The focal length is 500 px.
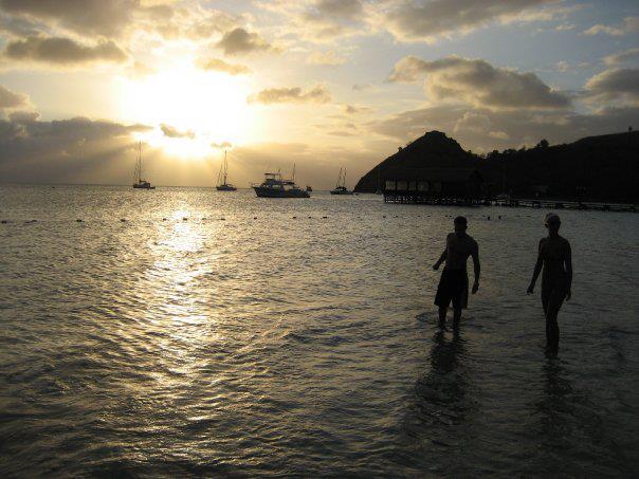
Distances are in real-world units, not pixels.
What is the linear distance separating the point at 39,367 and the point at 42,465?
3000 millimetres

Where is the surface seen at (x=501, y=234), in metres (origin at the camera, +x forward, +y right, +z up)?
(35.56, 13.11, 0.38)

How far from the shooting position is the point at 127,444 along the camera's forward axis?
191 inches

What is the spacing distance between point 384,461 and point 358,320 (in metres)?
5.58

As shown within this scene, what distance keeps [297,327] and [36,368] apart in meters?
4.44

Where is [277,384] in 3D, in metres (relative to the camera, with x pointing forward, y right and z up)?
(6.54, -0.55, -1.91)

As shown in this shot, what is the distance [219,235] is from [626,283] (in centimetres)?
2495

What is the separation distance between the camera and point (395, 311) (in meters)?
11.1

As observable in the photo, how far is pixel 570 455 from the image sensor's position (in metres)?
4.78

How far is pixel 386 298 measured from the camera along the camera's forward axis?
1252cm

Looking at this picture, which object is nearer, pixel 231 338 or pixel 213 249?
pixel 231 338

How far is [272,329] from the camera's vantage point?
942cm

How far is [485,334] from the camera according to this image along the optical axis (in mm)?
9195

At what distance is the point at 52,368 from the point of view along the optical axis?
6984 millimetres

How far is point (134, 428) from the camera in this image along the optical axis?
518 cm

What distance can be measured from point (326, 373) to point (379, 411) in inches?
56.2

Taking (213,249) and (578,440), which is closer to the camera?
(578,440)

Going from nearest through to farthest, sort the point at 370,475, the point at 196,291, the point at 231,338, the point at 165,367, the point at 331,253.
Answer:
the point at 370,475 → the point at 165,367 → the point at 231,338 → the point at 196,291 → the point at 331,253

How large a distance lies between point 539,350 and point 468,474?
4.47 metres

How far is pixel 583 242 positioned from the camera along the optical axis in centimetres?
2997

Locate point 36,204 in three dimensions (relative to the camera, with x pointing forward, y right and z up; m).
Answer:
(73.44, -41.98, 5.18)

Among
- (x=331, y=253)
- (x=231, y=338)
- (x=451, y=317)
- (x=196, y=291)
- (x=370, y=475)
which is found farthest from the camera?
(x=331, y=253)
